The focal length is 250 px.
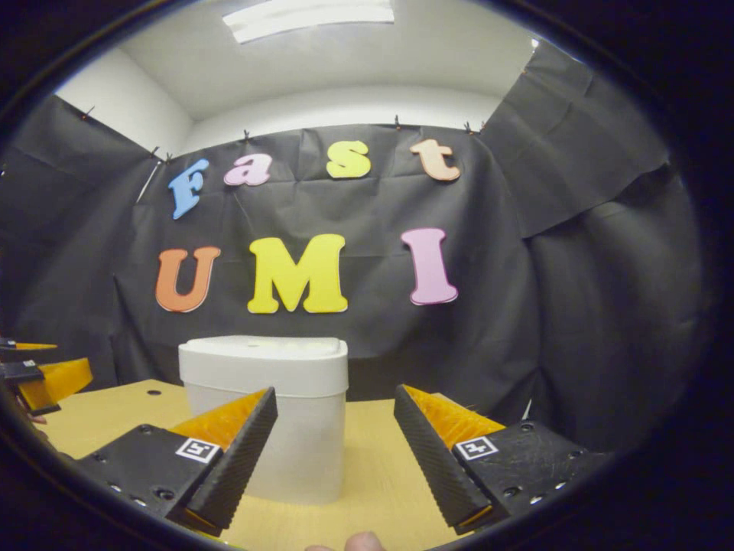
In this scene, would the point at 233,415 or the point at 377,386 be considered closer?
the point at 233,415

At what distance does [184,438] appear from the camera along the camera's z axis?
0.053 metres

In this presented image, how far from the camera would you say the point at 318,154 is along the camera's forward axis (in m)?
0.953

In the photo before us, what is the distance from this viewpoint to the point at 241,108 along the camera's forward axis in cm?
137.9

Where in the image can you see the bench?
[379,474]

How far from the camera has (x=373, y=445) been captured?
0.438m

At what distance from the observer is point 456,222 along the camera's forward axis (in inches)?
33.16

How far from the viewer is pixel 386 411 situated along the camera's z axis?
64.3cm

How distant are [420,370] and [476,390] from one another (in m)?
0.257

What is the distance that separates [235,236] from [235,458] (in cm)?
93.5

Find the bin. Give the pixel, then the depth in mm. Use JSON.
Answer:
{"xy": [305, 434], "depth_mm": 209}

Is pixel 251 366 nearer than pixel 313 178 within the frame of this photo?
Yes

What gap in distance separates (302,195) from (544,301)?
1036mm

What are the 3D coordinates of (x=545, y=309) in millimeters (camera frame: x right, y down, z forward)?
(673, 131, 725)

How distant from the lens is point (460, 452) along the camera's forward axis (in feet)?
0.205

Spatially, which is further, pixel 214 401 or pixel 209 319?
pixel 209 319

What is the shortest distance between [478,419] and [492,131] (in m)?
1.237

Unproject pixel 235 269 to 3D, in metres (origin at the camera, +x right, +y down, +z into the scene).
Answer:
(-0.478, -0.028, 0.804)

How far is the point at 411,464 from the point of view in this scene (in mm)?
344
